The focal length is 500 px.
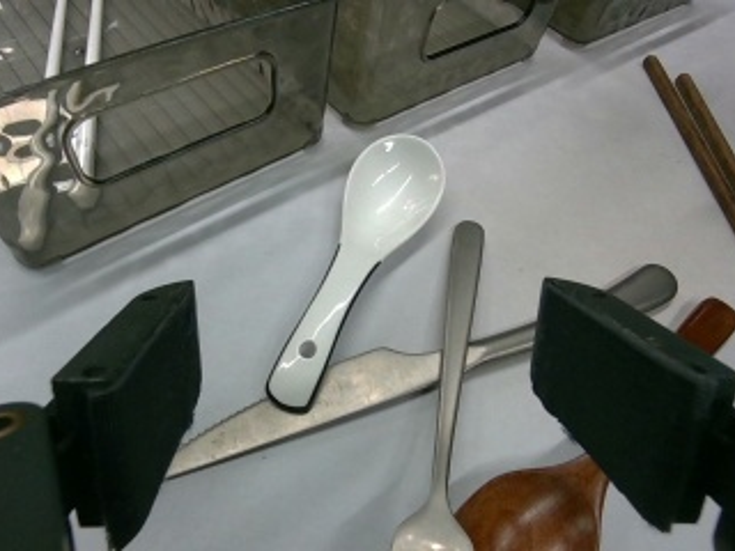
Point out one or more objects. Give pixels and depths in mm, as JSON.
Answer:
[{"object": "serrated steel knife", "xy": [347, 398], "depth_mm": 177}, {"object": "brown wooden spoon", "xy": [554, 506], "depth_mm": 154}, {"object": "white ceramic spoon", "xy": [359, 260], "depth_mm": 198}, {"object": "steel spoon handle", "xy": [453, 354], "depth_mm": 190}]

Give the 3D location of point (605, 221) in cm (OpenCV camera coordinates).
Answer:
(11.5, -2.6, 25.1)

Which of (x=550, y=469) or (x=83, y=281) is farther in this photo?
(x=83, y=281)

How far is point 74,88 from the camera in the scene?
0.473ft

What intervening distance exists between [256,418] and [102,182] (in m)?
0.103

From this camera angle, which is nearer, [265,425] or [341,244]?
[265,425]

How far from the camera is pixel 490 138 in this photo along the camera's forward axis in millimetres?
273

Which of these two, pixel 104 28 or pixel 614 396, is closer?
pixel 614 396

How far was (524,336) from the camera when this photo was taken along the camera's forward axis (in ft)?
0.659

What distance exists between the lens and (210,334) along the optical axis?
0.606ft

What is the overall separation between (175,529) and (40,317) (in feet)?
0.309

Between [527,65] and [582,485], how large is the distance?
0.255 meters

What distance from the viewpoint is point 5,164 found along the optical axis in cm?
14.5

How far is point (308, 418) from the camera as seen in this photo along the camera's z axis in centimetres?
17.0

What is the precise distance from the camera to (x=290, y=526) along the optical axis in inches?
6.01

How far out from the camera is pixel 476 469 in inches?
6.80

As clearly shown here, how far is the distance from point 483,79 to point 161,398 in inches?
11.16

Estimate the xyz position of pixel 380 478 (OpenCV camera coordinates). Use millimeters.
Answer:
(4, 68, 166)
